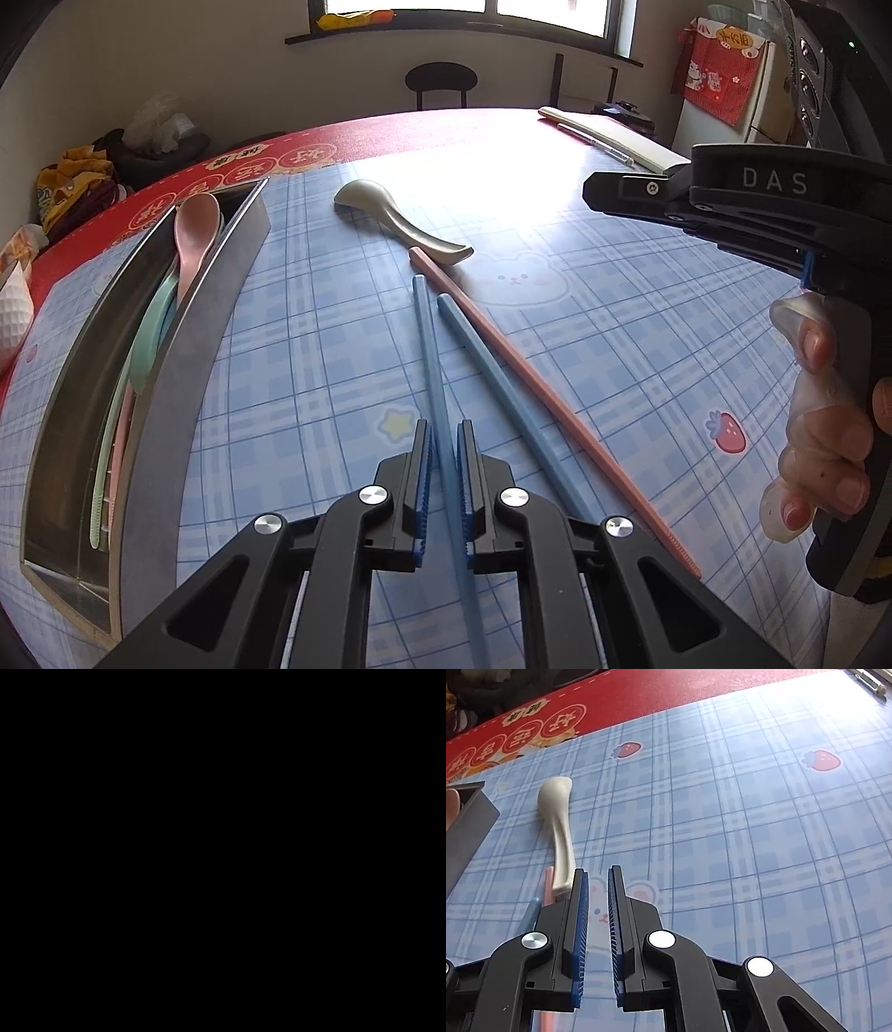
| distance from camera to the cream spoon at (557, 823) | 24 centimeters |
| the spot at (638, 945) compared to the spot at (766, 936), nearer | the spot at (638, 945) |
| farther object (the spot at (475, 701) | the spot at (607, 1003)) | the spot at (475, 701) |
| distance from camera to the spot at (664, 959) | 8 centimeters |
| straight-line distance the cream spoon at (557, 823) to the spot at (664, 959) | 19 centimeters |
